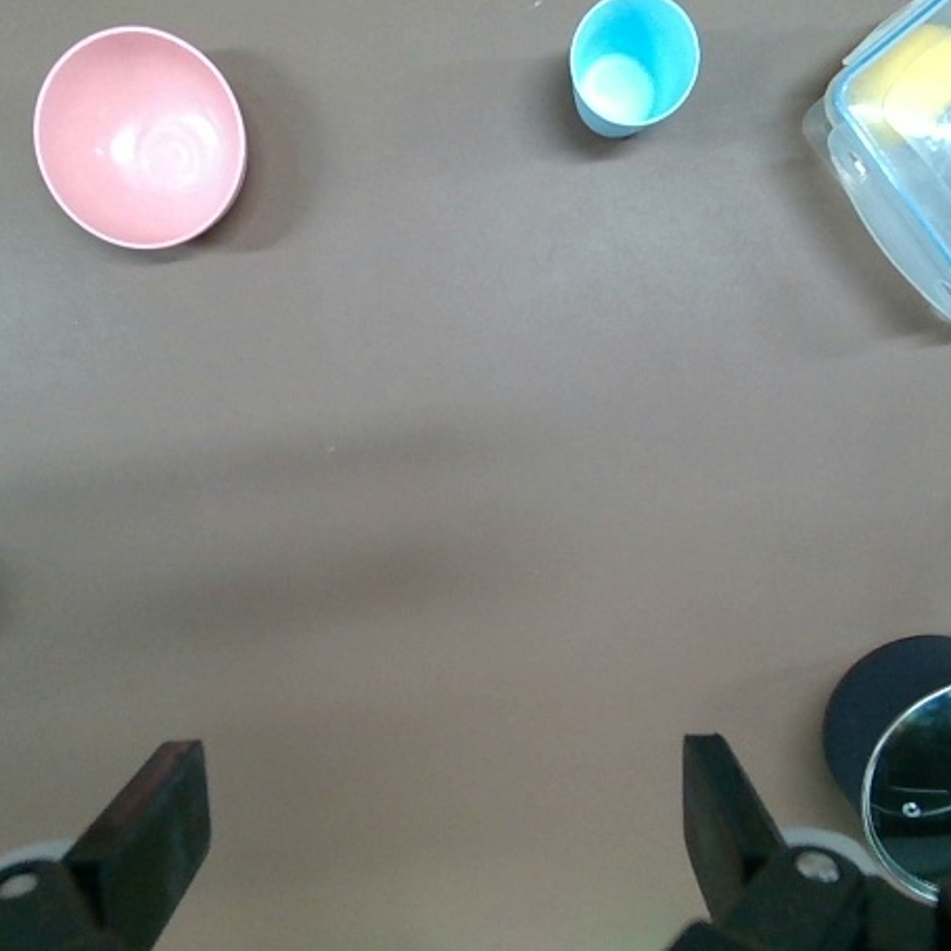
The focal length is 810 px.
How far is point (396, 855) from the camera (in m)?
0.66
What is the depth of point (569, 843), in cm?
65.6
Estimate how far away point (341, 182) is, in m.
0.57
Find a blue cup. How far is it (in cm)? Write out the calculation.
Position in the image: (634, 47)
Endpoints: (601, 0), (661, 120)
Span in the image = sqrt((661 - 601)**2 + (120 - 0)**2) = 134 px
Physical span ~ 8.2 cm
Depth = focal length * physical span / span in the image = 810 * 8.2 / 134 = 49.6 cm
